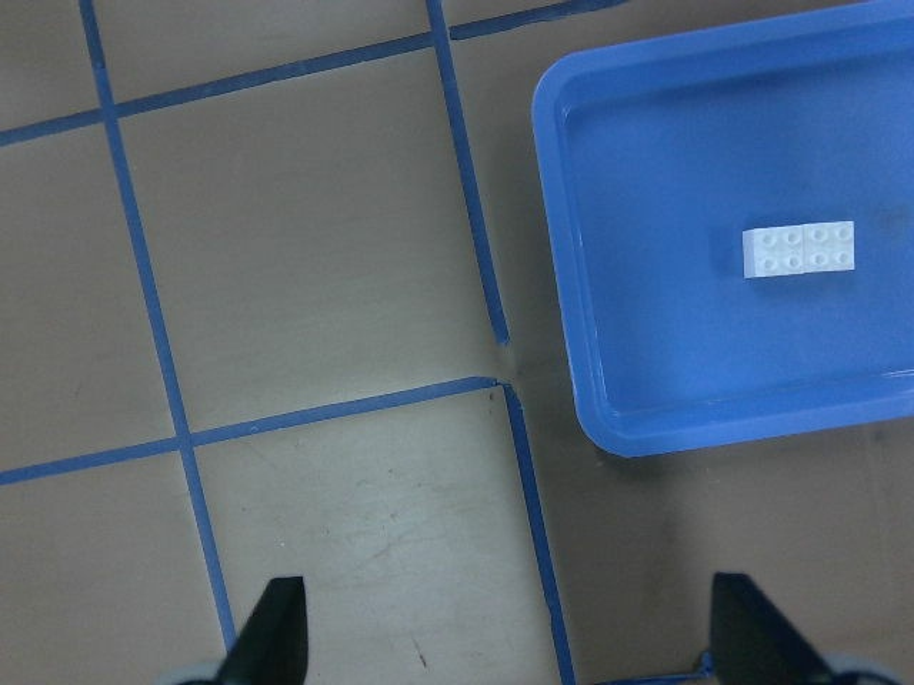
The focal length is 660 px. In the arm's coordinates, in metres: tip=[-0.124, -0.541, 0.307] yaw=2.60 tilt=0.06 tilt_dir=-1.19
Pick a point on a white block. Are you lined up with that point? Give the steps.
White block: pixel (779, 250)
Going straight down, the gripper lands at: (499, 395)
Error right in the picture: about 0.184 m
Error up in the picture: about 0.099 m
Picture right, in the arm's axes = (cos(yaw), sin(yaw)) = (cos(2.60), sin(2.60)) = (-0.857, 0.516)
Picture up, in the arm's axes = (-sin(yaw), cos(yaw)) = (-0.516, -0.857)
Move = error right * picture right + error up * picture up = 0.184 * (-0.857, 0.516) + 0.099 * (-0.516, -0.857) = (-0.209, 0.010) m
Goal = tip + move = (-0.124, -0.541) + (-0.209, 0.010) = (-0.333, -0.531) m
Distance to move = sqrt((-0.209)^2 + 0.010^2) = 0.209 m
Lined up (within 0.02 m)? 0.209 >= 0.02, so no
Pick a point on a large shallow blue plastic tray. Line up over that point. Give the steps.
Large shallow blue plastic tray: pixel (683, 141)
Going straight down, the gripper lands at: (499, 395)
Error right in the picture: about 0.126 m
Error up in the picture: about 0.175 m
Picture right, in the arm's axes = (cos(yaw), sin(yaw)) = (cos(2.60), sin(2.60)) = (-0.857, 0.516)
Picture up, in the arm's axes = (-sin(yaw), cos(yaw)) = (-0.516, -0.857)
Move = error right * picture right + error up * picture up = 0.126 * (-0.857, 0.516) + 0.175 * (-0.516, -0.857) = (-0.198, -0.085) m
Goal = tip + move = (-0.124, -0.541) + (-0.198, -0.085) = (-0.322, -0.626) m
Distance to move = sqrt((-0.198)^2 + (-0.085)^2) = 0.215 m
Lined up already (within 0.02 m)? 0.215 >= 0.02, so no
